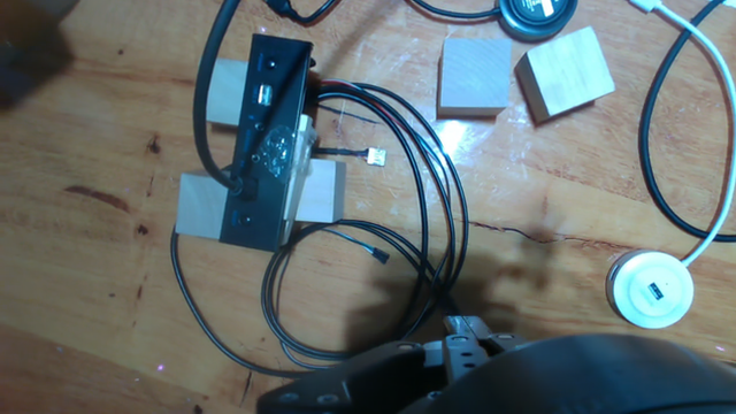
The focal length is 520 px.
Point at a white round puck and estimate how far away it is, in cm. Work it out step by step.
Pixel: (650, 289)
Opposite edges: (650, 251), (650, 328)
Size in pixels = 328 − 251 = 77 px
Physical size ≈ 6.0 cm
Depth = focal length × physical size ÷ size in pixels = 520 × 6.0 ÷ 77 = 40.5 cm
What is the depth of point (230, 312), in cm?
45.6
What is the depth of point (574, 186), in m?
0.423
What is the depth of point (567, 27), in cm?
41.7
